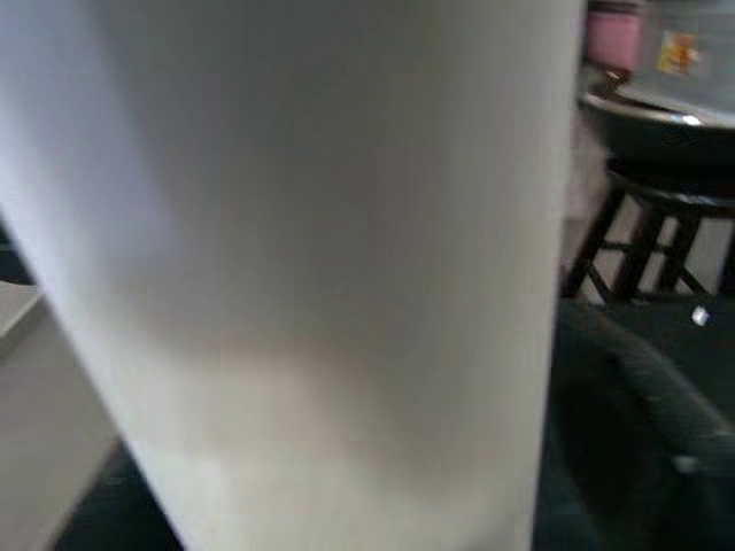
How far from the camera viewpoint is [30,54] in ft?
0.12

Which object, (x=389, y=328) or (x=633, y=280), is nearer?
(x=389, y=328)

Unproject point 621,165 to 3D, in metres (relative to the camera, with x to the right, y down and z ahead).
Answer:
(0.425, -0.173, 0.789)

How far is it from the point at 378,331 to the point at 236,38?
0.03 metres

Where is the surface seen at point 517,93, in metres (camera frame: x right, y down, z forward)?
(0.013, -0.016, 0.042)

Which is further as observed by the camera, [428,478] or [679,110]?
[679,110]

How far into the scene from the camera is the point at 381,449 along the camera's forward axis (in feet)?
0.17

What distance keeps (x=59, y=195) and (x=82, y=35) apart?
0.01 metres

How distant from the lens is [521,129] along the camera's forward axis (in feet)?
0.14

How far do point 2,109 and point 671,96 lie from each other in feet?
2.85

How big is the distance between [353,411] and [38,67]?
0.140ft

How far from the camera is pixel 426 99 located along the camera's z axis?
38 millimetres

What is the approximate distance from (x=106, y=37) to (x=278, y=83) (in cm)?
1.4

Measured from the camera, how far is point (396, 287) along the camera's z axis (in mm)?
46

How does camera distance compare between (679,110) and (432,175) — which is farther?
(679,110)

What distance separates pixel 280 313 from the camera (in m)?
0.05

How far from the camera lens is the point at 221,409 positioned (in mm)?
54

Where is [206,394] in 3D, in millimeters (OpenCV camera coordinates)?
(-19, 15, 54)

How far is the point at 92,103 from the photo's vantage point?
0.124 feet

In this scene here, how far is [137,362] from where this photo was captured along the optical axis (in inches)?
2.12
